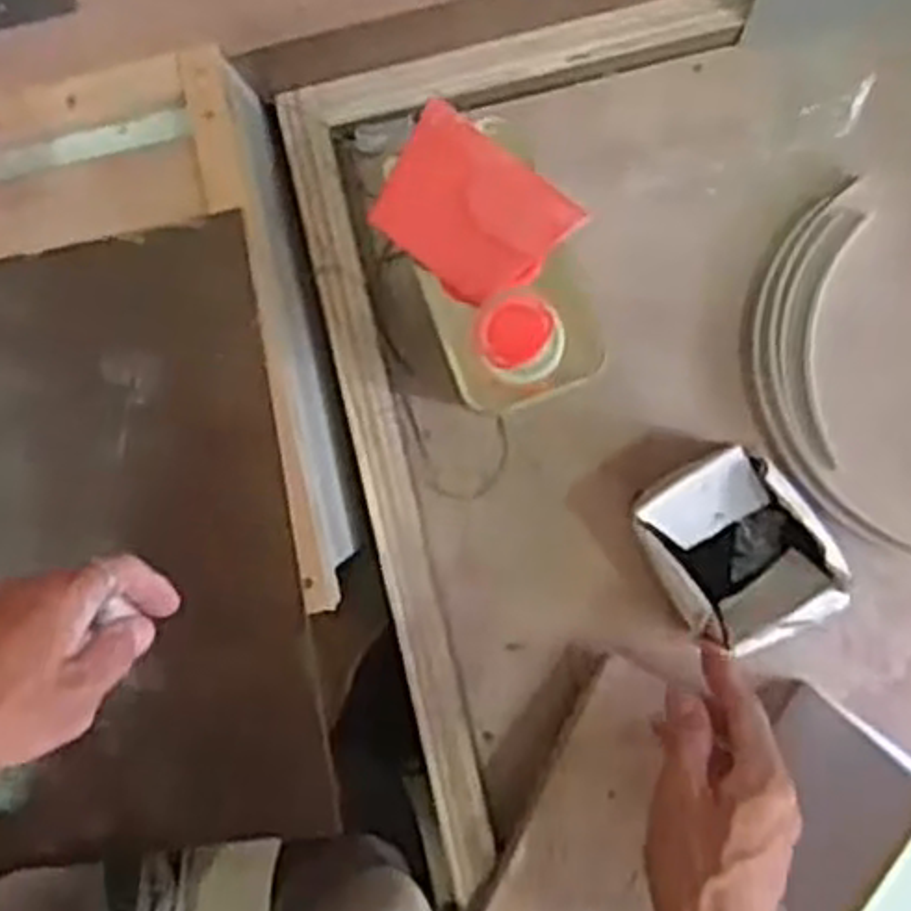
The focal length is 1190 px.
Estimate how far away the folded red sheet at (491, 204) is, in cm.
70.3
